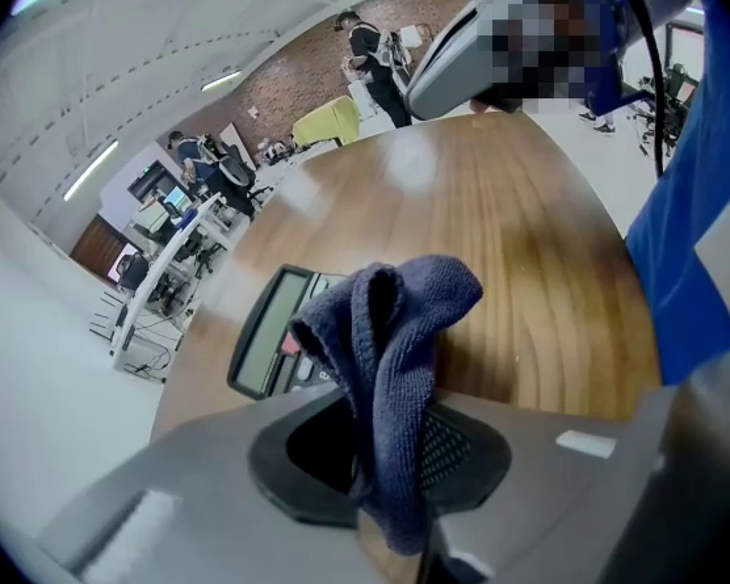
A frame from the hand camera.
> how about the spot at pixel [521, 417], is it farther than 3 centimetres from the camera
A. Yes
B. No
A. Yes
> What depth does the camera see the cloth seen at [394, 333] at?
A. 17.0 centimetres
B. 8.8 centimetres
B. 8.8 centimetres
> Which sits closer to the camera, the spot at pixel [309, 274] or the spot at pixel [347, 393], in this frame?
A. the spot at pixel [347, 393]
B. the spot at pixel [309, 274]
A. the spot at pixel [347, 393]
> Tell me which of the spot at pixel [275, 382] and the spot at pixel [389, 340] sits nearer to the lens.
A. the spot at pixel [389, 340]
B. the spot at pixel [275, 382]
A. the spot at pixel [389, 340]
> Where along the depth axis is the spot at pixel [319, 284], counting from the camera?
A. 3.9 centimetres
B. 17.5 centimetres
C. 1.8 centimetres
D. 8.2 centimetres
B. 17.5 centimetres
